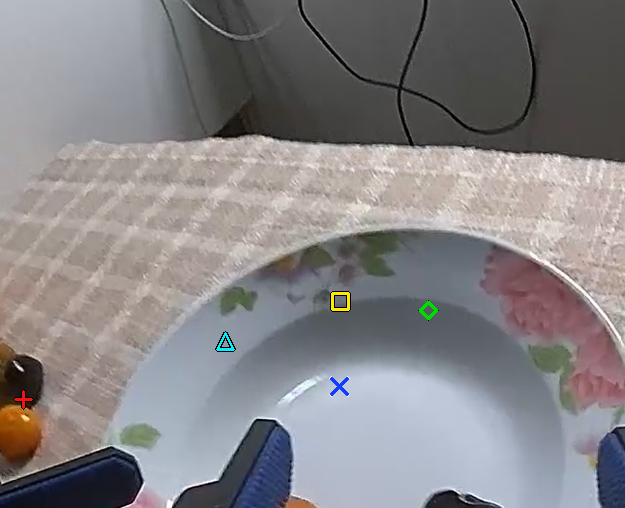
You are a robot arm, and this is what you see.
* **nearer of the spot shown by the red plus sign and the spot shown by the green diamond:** spot shown by the green diamond
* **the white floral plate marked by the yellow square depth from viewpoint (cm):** 23
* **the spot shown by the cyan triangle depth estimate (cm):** 23
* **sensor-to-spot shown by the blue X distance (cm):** 22
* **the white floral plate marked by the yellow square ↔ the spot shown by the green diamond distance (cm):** 3
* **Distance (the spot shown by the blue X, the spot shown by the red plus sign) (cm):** 18
